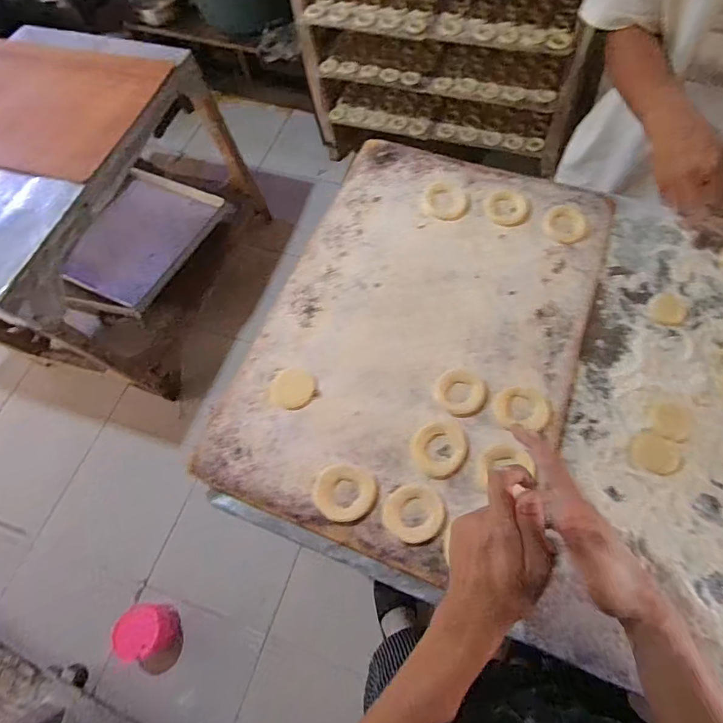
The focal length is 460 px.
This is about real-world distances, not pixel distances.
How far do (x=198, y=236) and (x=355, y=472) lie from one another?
1.326 meters

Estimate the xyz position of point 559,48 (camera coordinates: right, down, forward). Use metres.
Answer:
(0.568, -0.897, 1.211)

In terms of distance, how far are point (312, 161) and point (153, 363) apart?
1.063 metres

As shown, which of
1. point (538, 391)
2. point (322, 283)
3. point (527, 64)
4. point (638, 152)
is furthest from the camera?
point (527, 64)

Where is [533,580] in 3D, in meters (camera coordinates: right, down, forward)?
(0.136, 0.170, 0.361)

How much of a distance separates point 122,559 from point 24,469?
18.16 inches

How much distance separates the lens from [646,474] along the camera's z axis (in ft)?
1.734

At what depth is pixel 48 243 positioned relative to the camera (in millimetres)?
1086

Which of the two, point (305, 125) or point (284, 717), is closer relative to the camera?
point (284, 717)

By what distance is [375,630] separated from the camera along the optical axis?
132.4 centimetres

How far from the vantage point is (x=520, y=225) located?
0.669 metres

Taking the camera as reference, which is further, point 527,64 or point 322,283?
point 527,64

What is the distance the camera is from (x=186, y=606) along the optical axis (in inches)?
58.11

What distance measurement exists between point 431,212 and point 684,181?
0.346 metres

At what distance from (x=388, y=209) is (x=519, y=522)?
1.684 ft

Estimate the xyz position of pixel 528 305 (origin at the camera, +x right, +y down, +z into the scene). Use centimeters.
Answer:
(23.7, -8.1, 62.4)

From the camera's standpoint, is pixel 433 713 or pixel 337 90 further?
pixel 337 90

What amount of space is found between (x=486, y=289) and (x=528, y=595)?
0.398 m

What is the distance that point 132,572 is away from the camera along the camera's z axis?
1717 millimetres

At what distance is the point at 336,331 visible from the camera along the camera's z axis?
0.653 m

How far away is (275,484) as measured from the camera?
584 millimetres

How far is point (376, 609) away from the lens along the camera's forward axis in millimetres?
1341

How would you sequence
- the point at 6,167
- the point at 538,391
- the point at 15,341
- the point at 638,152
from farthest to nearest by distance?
the point at 15,341 → the point at 6,167 → the point at 638,152 → the point at 538,391
